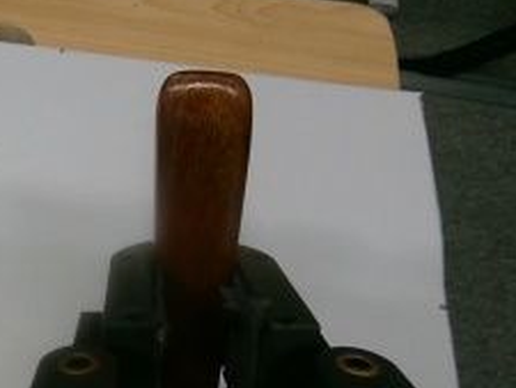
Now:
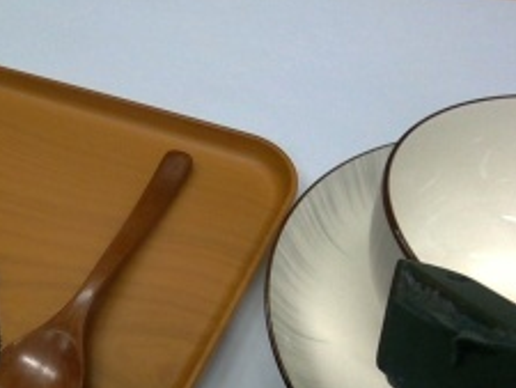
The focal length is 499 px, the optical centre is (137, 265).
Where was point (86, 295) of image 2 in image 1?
out of view
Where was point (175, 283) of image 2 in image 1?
out of view
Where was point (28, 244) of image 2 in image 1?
out of view
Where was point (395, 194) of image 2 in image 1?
out of view
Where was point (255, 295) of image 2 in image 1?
out of view
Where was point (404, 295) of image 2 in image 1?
on the gripper
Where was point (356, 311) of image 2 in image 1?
out of view
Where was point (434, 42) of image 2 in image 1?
[72, 149]
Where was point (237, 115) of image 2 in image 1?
out of view
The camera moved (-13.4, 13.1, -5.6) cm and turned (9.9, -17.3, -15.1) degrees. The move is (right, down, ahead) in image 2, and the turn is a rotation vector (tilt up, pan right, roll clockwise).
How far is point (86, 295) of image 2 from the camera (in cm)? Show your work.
Match in image 1: out of view, so can't triangulate
Estimated depth ≈ 21.7 cm
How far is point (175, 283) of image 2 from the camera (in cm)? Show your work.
Match in image 1: out of view, so can't triangulate
Estimated depth ≈ 22.1 cm
